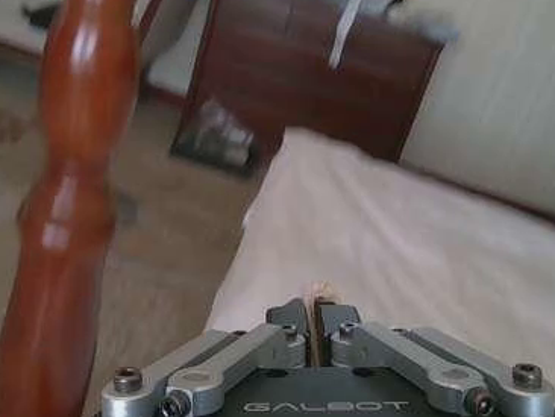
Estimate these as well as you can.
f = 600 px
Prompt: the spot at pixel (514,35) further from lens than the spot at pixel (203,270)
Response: yes

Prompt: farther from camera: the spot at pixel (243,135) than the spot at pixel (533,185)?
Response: no

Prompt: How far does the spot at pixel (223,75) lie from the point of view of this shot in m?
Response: 3.07

